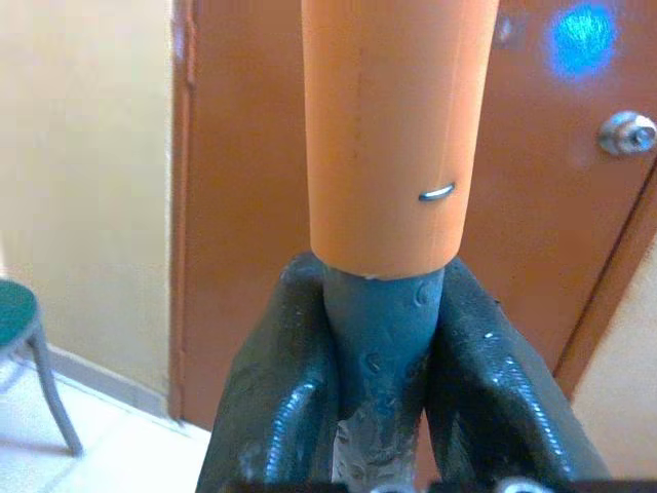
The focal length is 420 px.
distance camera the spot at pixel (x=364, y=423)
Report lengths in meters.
0.076
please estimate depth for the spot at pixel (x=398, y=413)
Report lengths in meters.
0.075
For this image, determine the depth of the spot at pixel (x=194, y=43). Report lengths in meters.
0.697
